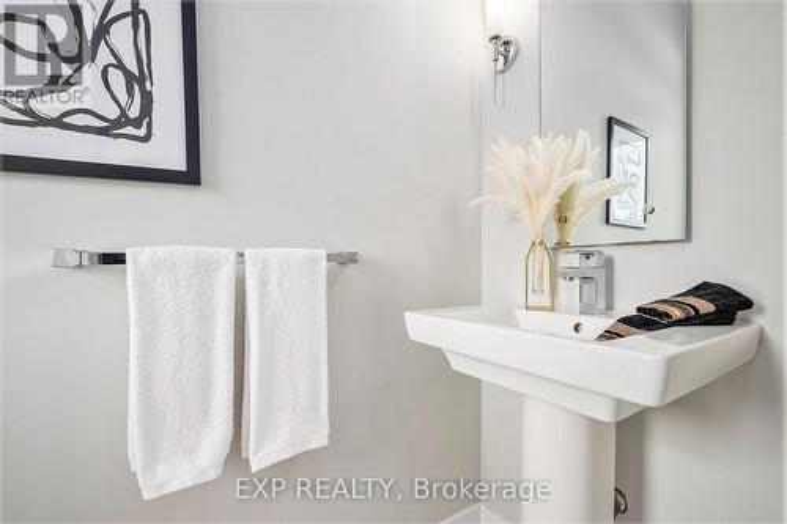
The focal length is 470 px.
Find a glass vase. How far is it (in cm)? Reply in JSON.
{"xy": [539, 277], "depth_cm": 110.0}
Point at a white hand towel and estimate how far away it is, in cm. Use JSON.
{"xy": [180, 364], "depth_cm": 88.1}
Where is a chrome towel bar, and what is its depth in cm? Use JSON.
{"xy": [118, 257], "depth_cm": 83.7}
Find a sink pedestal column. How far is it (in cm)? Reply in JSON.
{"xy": [569, 463], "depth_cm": 89.5}
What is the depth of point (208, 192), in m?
0.988
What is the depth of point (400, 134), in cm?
122.9
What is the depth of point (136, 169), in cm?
90.6
